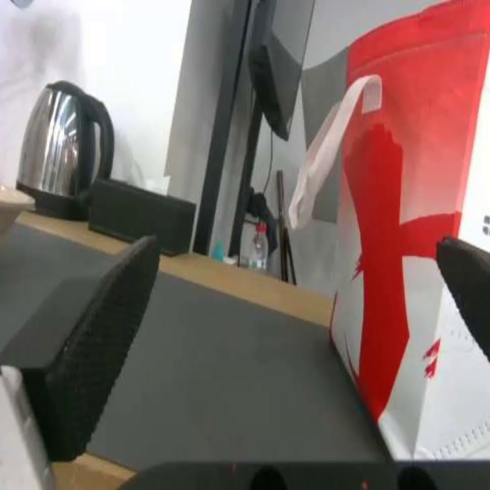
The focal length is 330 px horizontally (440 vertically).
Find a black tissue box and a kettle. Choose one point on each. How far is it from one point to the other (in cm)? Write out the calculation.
Black tissue box: at (127, 213), depth ~ 76.6 cm
Kettle: at (57, 172), depth ~ 77.2 cm
Offset across the image ~ 18.4 cm
Depth offset = 77.2 - 76.6 = 0.6 cm
Straight-line distance = sqrt(offset across the image**2 + depth offset**2) = sqrt(18.4**2 + 0.6**2) = 18.4 cm
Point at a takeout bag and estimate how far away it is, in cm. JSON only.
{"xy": [463, 123], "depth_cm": 27.8}
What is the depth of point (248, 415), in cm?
30.4
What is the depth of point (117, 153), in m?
0.89
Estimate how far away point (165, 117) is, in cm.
86.7
